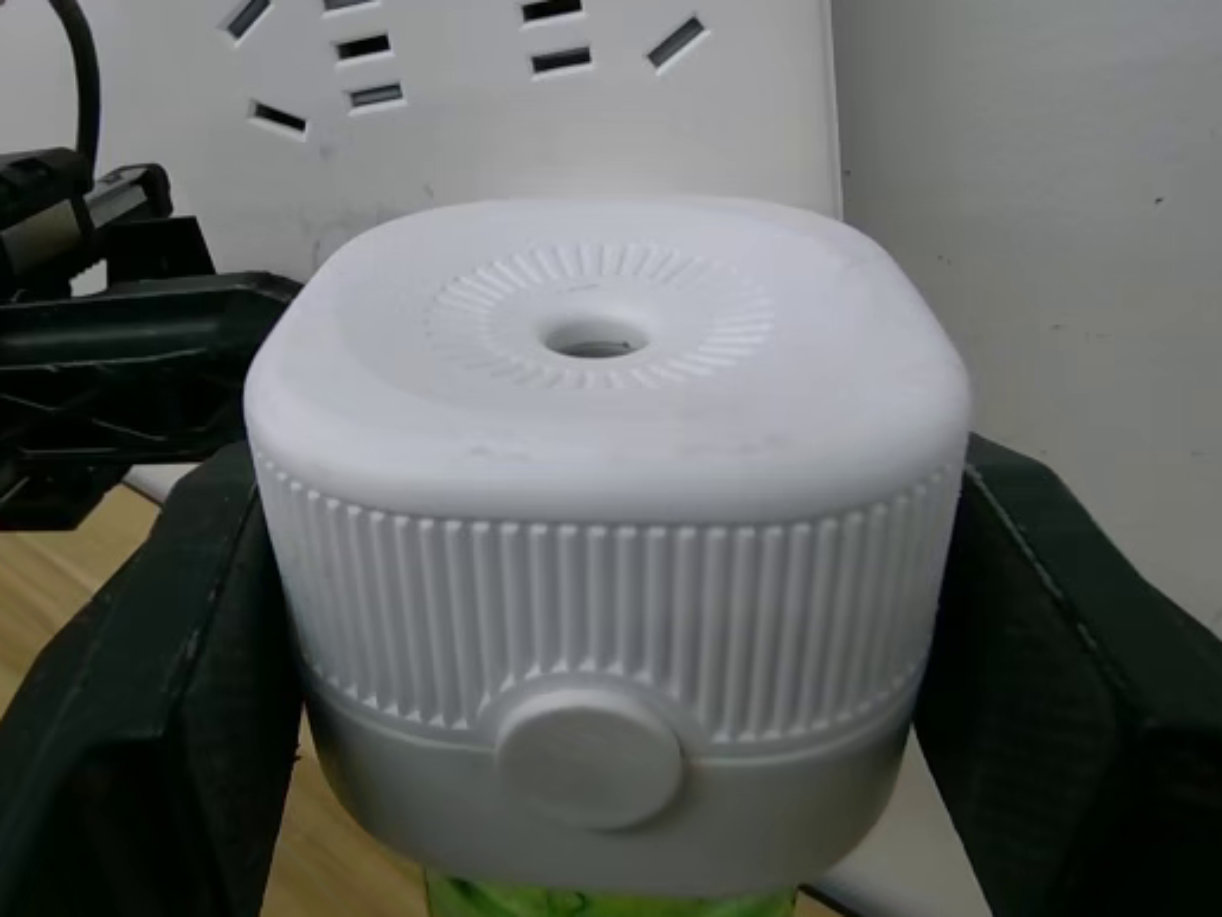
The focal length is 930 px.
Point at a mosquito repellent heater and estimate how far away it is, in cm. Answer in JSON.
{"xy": [605, 496], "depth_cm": 5.8}
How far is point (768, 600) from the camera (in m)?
0.060
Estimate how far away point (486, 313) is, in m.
0.081
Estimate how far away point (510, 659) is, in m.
0.063
